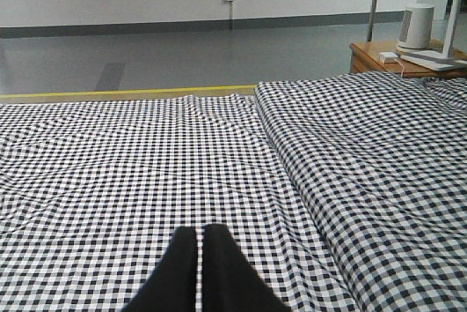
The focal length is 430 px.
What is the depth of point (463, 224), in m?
0.705
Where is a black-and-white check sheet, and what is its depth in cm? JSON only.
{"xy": [61, 200], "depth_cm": 94.2}
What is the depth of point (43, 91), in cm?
306.3
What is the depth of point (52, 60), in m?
3.741
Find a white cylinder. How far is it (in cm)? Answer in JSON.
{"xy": [416, 24], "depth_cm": 179.0}
